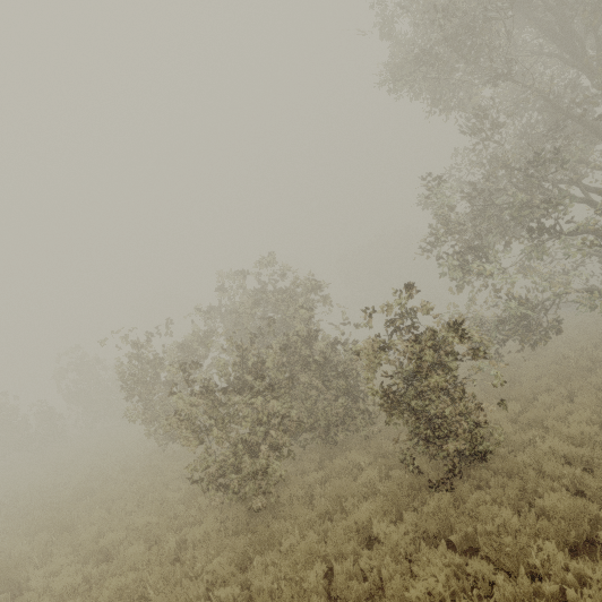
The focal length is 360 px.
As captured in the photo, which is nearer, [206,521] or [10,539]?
[206,521]

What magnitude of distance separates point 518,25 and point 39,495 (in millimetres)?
27108

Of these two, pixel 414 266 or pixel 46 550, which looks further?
pixel 414 266

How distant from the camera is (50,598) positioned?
7224 mm

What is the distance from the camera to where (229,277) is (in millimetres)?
17504

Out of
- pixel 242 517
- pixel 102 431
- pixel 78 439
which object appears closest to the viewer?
pixel 242 517

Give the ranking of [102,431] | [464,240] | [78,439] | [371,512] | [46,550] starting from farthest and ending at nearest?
[102,431], [78,439], [464,240], [46,550], [371,512]

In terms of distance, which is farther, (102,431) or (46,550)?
(102,431)

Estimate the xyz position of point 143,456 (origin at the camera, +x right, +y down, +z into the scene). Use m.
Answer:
(-7.62, 7.52, 17.27)

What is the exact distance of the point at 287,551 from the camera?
682 cm

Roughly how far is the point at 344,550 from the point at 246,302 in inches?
384

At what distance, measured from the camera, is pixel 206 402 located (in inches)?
341

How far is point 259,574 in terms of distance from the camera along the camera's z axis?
6263 millimetres

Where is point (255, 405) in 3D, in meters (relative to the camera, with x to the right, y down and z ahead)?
(-1.10, 2.50, 8.58)

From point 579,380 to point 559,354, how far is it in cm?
502

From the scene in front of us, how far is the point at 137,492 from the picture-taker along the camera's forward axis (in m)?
11.8

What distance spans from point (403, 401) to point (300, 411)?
3.86m

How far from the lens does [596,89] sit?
1192cm

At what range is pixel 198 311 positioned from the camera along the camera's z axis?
48.1ft

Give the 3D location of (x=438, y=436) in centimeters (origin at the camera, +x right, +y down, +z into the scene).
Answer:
(270, 267, 713)

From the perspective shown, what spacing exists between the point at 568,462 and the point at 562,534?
3.42m

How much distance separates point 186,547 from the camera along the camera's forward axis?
830cm
